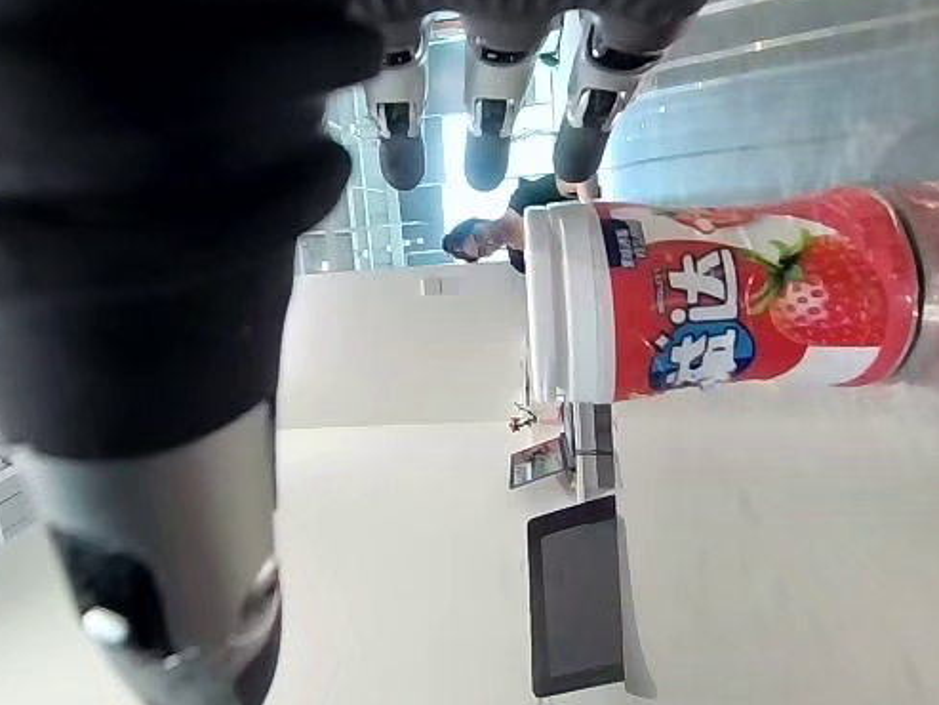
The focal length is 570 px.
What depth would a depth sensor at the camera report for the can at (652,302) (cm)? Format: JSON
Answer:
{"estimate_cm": 16.6}
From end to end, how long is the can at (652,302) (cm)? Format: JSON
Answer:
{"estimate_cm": 10.8}
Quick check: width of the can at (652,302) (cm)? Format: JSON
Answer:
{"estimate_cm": 5.3}
